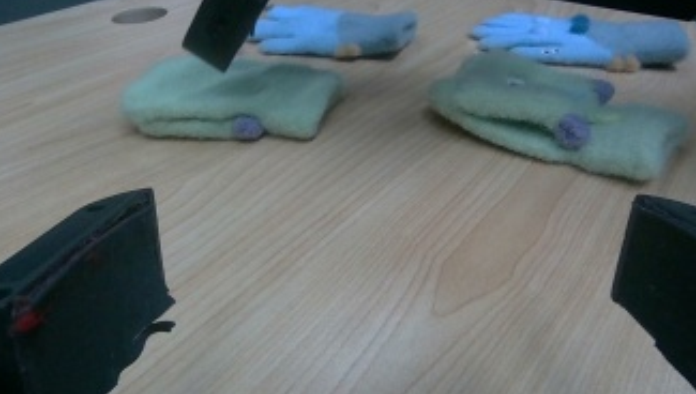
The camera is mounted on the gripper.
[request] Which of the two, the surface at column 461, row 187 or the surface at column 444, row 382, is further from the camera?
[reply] The surface at column 461, row 187.
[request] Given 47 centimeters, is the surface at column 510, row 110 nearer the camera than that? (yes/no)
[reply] Yes.
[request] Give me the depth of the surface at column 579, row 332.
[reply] 15.0 centimeters.
